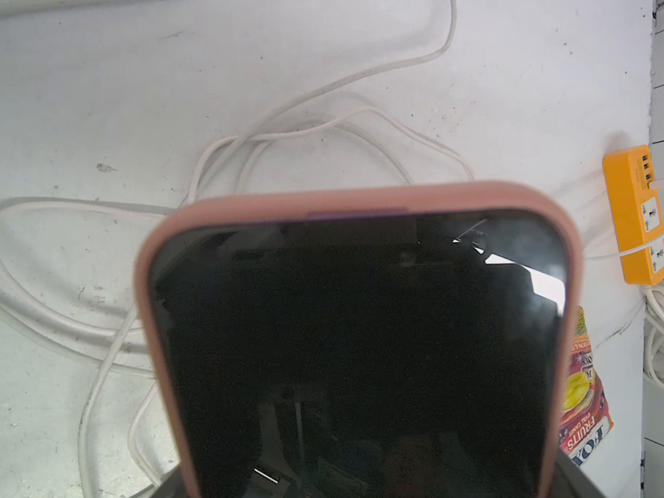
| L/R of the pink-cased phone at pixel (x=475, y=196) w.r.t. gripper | right |
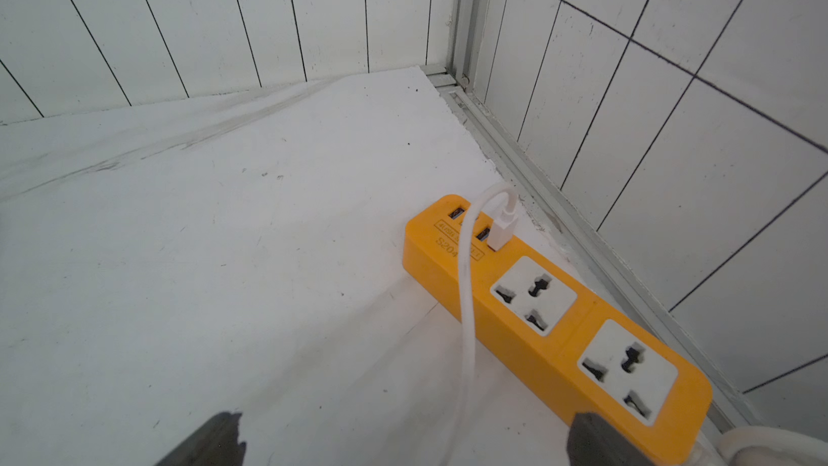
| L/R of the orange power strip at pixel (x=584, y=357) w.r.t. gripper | right |
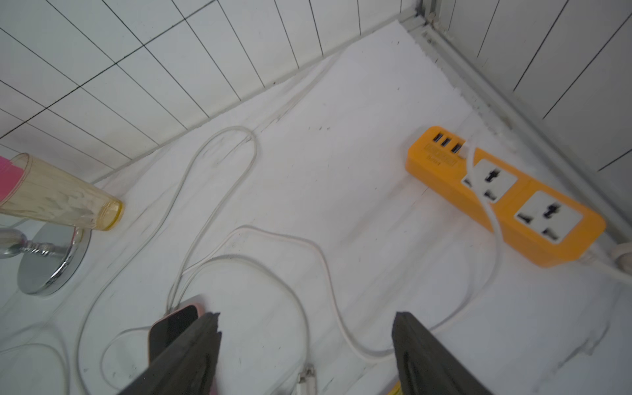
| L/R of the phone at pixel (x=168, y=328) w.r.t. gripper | left |
